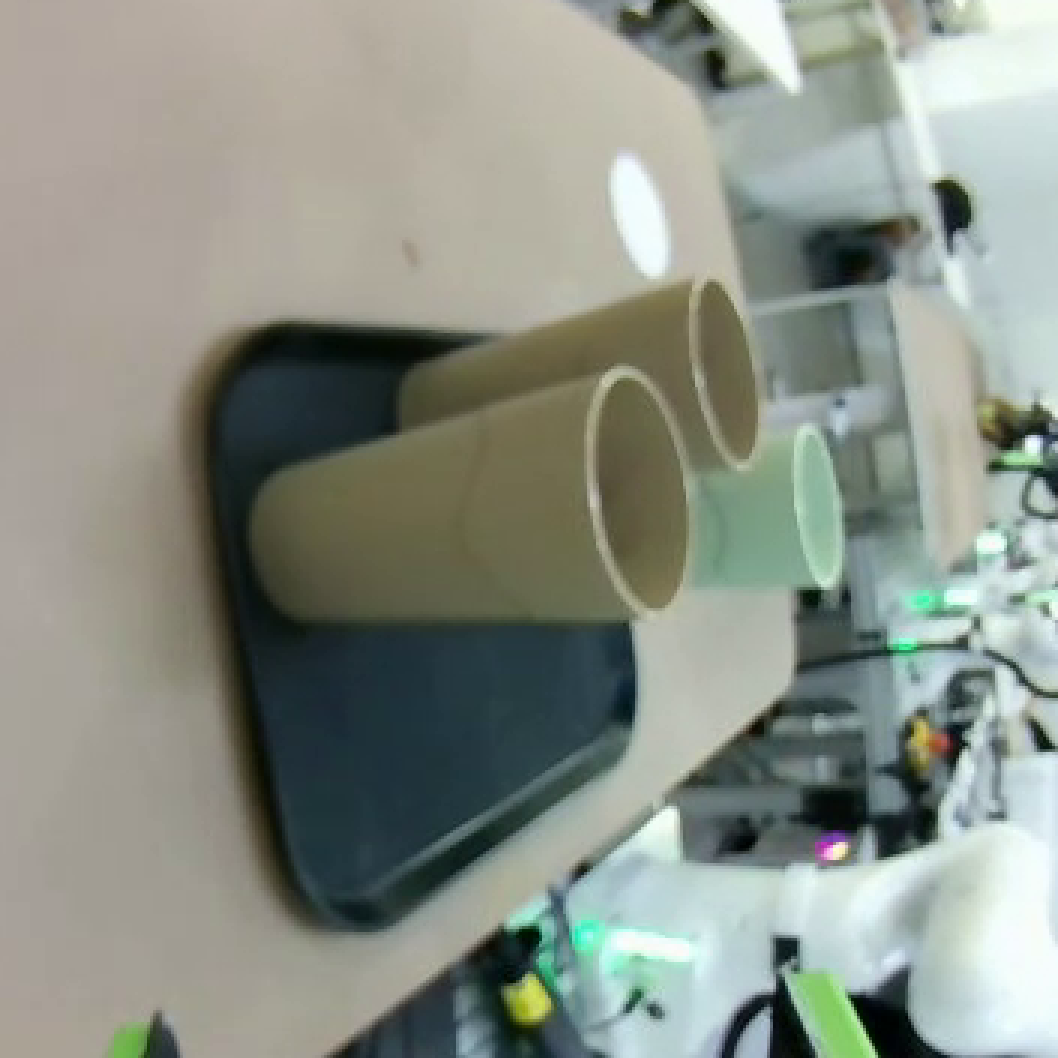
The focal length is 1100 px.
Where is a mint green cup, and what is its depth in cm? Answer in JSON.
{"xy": [771, 529], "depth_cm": 53.0}
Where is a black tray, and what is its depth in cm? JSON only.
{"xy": [412, 744], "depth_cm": 50.8}
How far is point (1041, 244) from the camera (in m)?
4.201
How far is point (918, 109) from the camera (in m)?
3.113
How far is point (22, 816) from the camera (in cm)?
34.0
